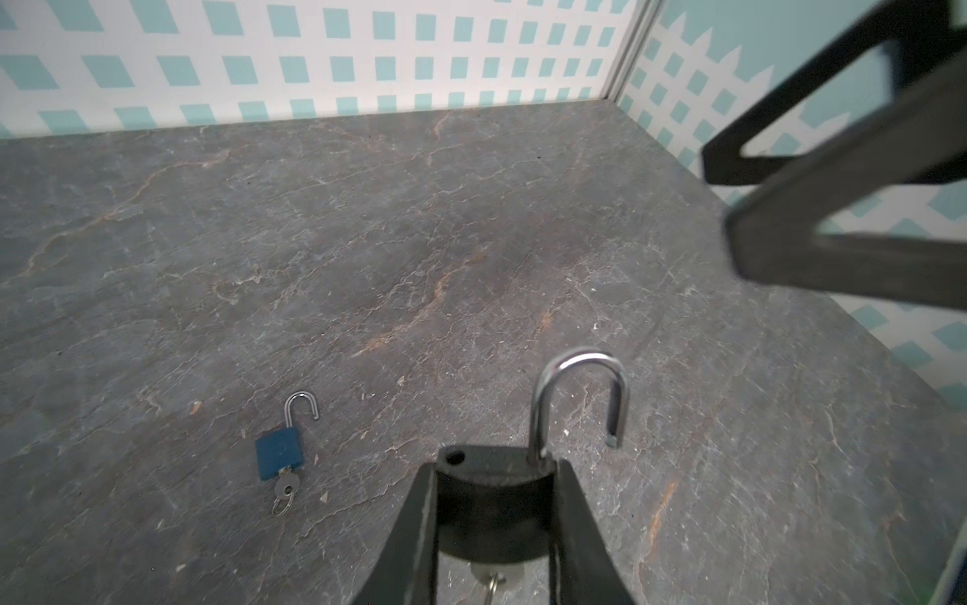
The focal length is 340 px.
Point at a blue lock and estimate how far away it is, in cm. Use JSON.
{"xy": [277, 446], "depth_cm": 22.9}
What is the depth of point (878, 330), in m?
0.46
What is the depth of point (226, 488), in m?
0.22
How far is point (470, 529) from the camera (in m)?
0.08
